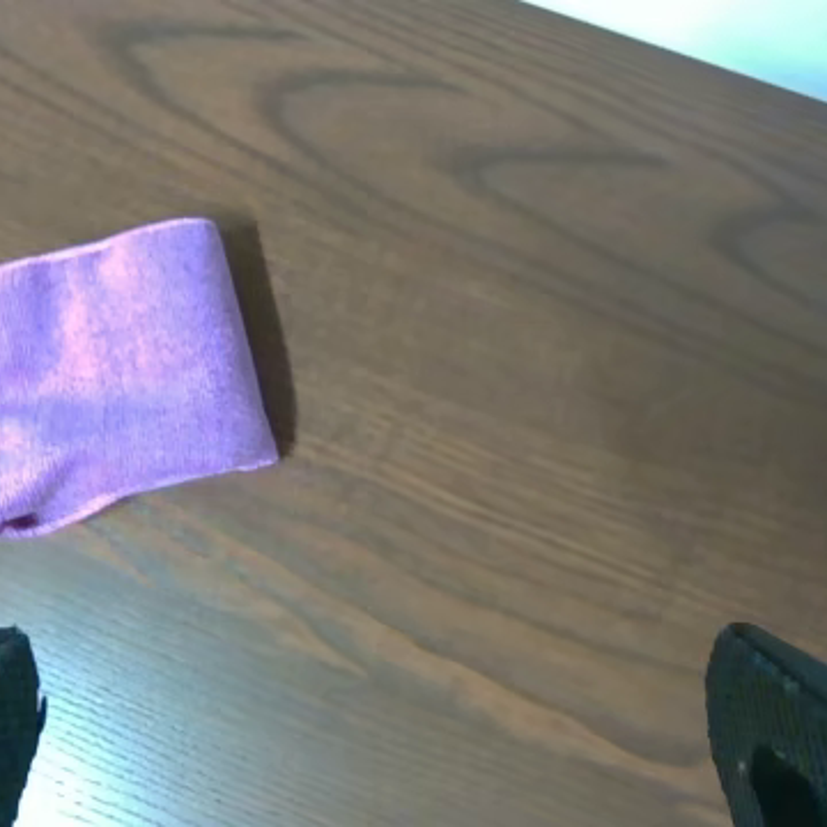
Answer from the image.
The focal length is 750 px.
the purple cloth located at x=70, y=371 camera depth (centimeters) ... 34.3
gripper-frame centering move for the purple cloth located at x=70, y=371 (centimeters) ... left 13.5; down 5.5
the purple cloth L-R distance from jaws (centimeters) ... left 13.5
